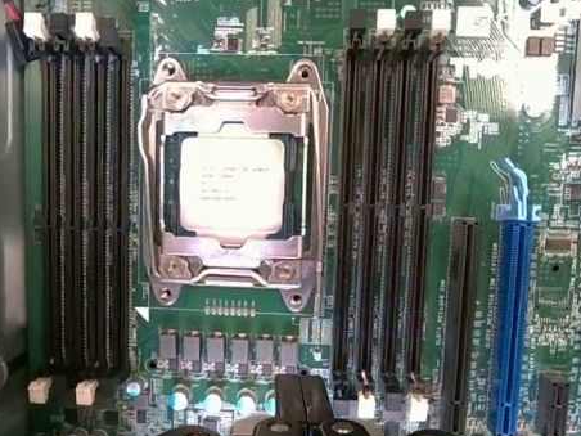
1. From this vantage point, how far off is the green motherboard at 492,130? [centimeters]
21.2 cm.
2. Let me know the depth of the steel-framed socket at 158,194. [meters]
0.212 m.
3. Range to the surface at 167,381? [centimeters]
21.6 cm.
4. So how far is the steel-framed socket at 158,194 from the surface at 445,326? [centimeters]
13.3 cm.
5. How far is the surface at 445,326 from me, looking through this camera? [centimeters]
21.4 cm.
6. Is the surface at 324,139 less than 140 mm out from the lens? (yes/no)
No.
